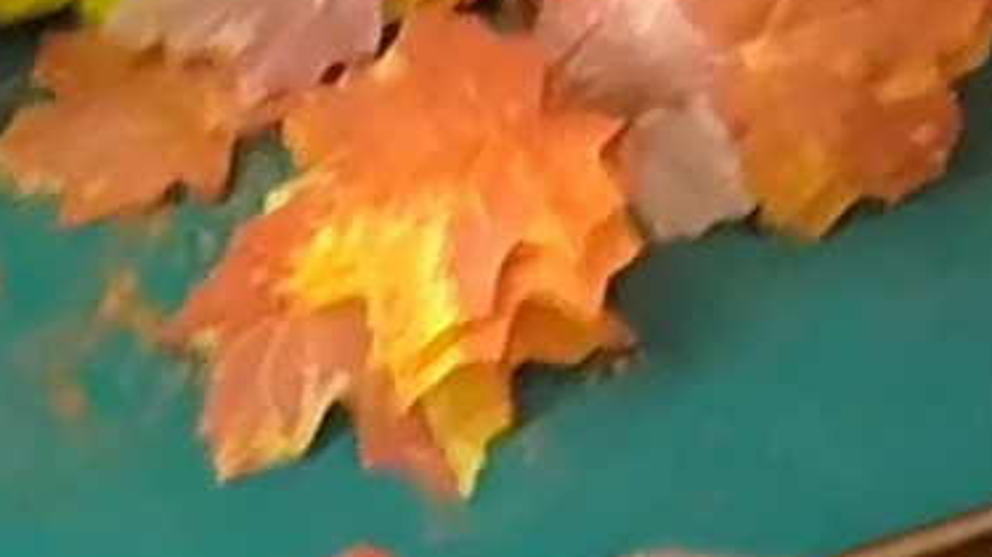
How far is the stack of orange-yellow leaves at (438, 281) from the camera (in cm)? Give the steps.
Opposite edges: (444, 11), (444, 496)
True span ≈ 10.4 cm
Apparent span = 496 − 11 = 485 px
Focal length ≈ 2080 px
Distance = focal length × true span / apparent span = 2080 × 10.4 / 485 = 44.6 cm
